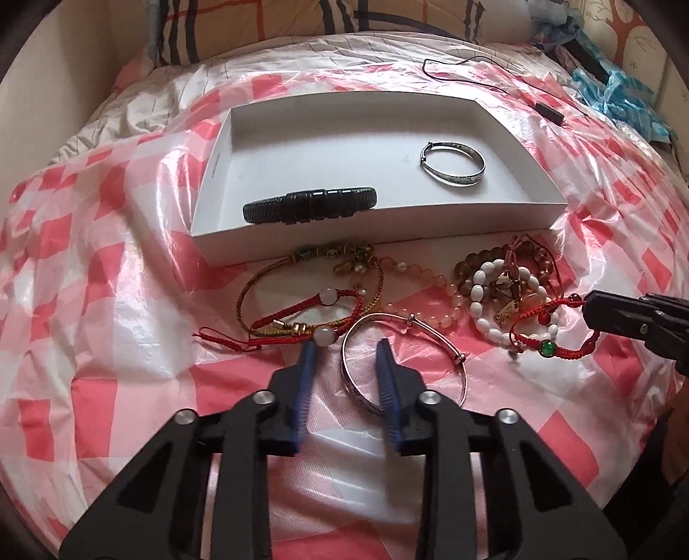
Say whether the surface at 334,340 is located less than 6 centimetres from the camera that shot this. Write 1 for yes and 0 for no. 0
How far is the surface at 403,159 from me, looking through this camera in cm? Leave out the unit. 22.0
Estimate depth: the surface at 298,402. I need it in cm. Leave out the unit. 8.1
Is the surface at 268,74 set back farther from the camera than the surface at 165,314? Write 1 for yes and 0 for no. 1
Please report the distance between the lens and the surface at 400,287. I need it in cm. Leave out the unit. 15.5
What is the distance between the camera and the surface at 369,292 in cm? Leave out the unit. 15.3
